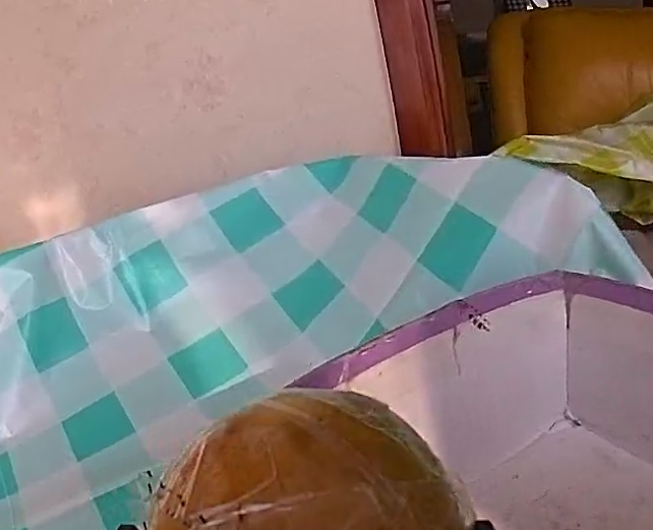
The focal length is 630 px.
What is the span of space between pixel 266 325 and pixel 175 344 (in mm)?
87

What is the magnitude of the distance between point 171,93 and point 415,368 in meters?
0.70

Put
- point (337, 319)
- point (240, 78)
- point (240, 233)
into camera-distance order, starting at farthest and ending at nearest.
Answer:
point (240, 78), point (240, 233), point (337, 319)

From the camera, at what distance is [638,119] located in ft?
3.87

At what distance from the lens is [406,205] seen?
540mm

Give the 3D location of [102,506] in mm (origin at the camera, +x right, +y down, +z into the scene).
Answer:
(-167, 173, 416)

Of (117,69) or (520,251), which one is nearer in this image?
(520,251)

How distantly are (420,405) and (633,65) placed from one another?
3.939 feet

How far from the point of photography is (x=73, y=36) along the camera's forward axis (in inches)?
35.96

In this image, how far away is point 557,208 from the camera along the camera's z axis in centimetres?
42.2

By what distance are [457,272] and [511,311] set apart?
94 millimetres

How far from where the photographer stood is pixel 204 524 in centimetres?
9.6

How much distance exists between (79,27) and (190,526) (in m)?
0.99

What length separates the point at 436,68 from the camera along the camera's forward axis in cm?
78.1

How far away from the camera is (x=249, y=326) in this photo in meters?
0.57

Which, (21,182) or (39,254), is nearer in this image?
(39,254)

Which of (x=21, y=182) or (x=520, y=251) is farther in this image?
(x=21, y=182)

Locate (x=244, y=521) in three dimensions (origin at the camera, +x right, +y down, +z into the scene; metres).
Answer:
(-0.013, 0.041, 0.094)

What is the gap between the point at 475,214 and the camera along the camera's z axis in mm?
469

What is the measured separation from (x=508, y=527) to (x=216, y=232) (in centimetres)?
40.6

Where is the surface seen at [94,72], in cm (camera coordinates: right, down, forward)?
(-36.5, -32.1, 93.0)

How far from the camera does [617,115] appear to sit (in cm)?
124.8

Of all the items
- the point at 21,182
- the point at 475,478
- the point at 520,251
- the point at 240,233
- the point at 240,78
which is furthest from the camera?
the point at 21,182
